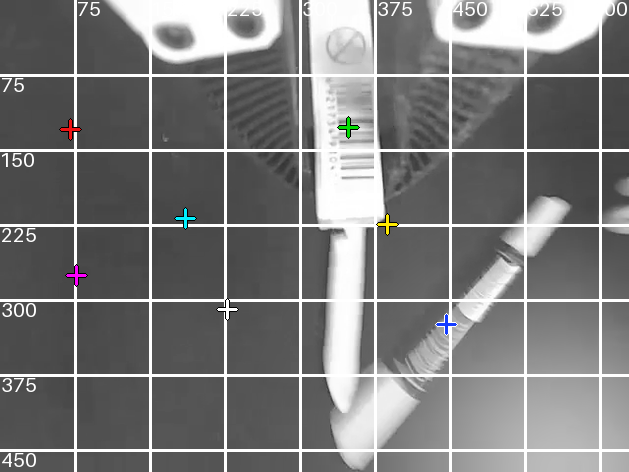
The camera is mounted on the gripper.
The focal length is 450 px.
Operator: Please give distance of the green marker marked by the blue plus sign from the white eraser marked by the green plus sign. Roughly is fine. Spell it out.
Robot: One hundred eleven millimetres
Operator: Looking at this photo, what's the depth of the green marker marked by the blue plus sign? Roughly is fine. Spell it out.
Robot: One hundred ninety-eight millimetres
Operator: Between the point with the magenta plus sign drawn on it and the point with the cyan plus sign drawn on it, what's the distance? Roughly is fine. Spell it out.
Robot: Fifty-seven millimetres
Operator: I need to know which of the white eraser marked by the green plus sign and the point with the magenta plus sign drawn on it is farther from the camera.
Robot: The point with the magenta plus sign drawn on it
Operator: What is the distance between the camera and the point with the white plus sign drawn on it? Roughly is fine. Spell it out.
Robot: Two hundred four millimetres
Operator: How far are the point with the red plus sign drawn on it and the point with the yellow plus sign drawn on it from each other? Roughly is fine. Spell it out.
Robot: One hundred forty-seven millimetres
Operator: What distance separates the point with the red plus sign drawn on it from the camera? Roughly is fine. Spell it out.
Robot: One hundred ninety-nine millimetres
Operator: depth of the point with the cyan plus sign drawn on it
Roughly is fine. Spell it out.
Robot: Two hundred millimetres
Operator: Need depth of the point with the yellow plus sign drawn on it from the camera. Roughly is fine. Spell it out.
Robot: One hundred ninety-seven millimetres
